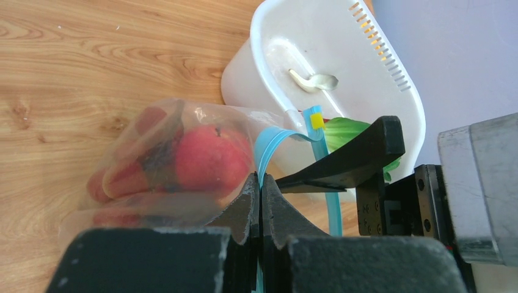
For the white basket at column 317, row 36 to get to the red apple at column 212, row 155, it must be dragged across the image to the left.
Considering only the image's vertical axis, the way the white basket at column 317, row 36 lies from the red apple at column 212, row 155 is up.
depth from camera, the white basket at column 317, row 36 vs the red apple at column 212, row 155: farther
